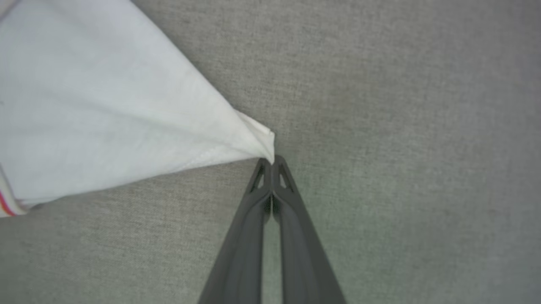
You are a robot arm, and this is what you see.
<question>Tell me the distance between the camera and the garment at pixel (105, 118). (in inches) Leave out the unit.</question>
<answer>3.8</answer>
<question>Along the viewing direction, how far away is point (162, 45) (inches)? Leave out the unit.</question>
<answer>3.8</answer>
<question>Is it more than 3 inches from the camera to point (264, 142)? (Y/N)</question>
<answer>Y</answer>
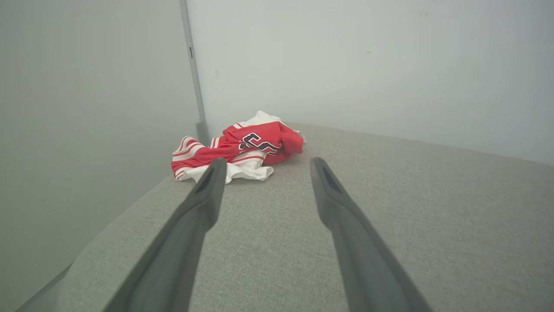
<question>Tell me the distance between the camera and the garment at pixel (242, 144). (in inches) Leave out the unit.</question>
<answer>13.1</answer>
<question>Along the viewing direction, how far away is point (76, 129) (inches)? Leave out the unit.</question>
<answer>19.4</answer>
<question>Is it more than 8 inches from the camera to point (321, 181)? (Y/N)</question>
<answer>N</answer>
